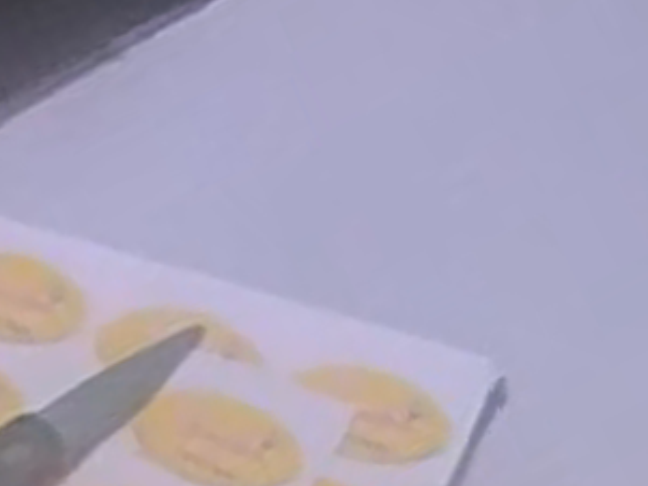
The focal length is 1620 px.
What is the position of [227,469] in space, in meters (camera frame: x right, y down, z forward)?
(-0.033, 0.078, 0.560)

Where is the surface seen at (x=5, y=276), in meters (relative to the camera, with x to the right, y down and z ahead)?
(-0.121, 0.013, 0.623)

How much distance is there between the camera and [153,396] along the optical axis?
58.2 centimetres

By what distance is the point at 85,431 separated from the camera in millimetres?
568

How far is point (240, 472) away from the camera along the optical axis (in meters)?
0.559

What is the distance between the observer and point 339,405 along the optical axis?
1.887 ft

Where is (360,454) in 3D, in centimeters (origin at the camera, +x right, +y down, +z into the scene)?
(1.3, 7.4, 56.2)

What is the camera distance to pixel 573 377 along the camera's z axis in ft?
2.990

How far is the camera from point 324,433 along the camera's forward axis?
567 millimetres

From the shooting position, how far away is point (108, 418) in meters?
0.574

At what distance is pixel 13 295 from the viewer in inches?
24.34

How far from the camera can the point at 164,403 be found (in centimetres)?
57.8
